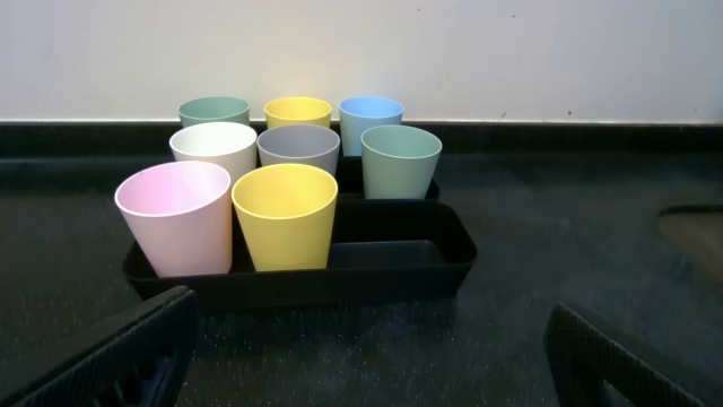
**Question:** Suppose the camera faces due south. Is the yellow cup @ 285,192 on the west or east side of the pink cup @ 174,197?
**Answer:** west

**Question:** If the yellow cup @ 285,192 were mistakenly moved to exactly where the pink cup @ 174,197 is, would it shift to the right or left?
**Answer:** left

